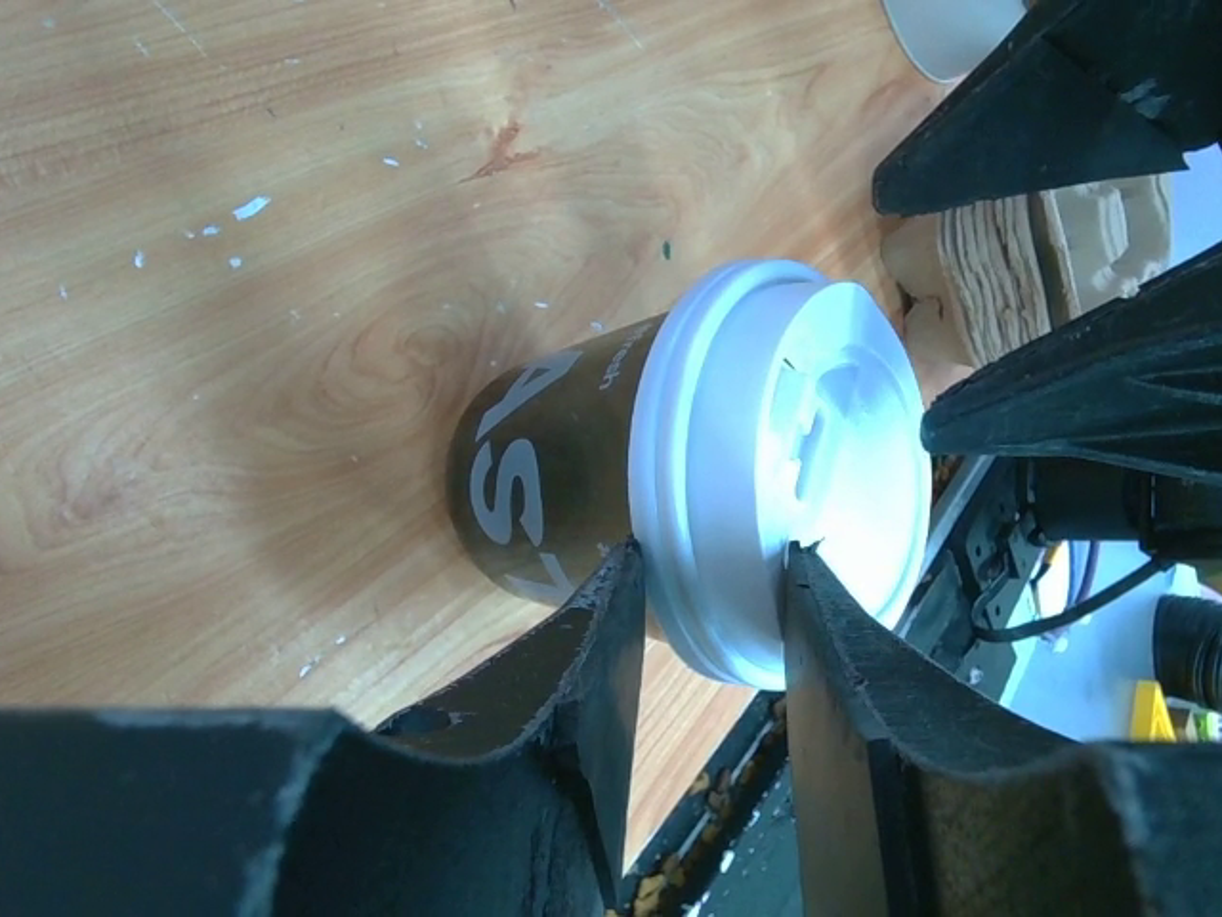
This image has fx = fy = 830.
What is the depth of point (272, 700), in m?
0.18
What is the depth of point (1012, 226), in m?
0.33
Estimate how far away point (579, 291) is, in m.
0.25
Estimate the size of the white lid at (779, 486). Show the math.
Actual size ≈ 8.2 cm
Edges: (779, 262), (779, 688)
Apparent size = 688 − 262 = 426 px
